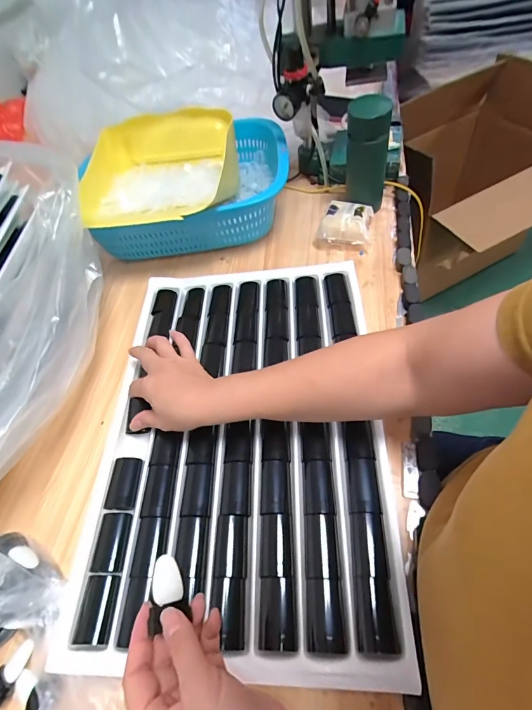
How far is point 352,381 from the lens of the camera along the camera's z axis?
351 millimetres

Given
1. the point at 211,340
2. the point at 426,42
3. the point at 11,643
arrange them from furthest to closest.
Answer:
the point at 426,42 > the point at 211,340 > the point at 11,643

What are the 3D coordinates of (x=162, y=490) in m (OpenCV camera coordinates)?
(-0.117, 0.154, 0.427)

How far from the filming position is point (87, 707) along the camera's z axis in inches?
13.25

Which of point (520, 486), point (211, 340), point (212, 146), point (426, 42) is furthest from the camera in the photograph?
point (426, 42)

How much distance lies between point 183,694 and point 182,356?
318 mm

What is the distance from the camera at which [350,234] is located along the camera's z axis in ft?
2.002

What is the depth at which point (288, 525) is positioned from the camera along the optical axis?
1.294 ft

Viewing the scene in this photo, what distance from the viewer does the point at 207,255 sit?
67.3cm

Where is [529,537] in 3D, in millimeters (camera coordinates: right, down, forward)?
(123, 85, 175)

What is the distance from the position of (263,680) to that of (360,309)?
43.3 cm

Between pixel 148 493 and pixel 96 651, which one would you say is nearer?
pixel 96 651

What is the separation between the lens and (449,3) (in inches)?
50.18

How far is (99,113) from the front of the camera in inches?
30.62

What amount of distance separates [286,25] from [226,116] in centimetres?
16.3

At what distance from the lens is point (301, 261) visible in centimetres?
66.5

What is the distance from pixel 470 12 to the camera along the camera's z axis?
4.180 ft

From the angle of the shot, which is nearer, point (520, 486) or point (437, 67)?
point (520, 486)

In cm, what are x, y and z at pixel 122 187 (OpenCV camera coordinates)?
(-25.9, -30.2, 67.7)

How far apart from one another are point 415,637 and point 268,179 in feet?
2.356

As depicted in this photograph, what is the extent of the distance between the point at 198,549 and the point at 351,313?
35.7cm

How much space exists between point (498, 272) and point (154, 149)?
1.285m

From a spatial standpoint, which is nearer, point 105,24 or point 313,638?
point 313,638
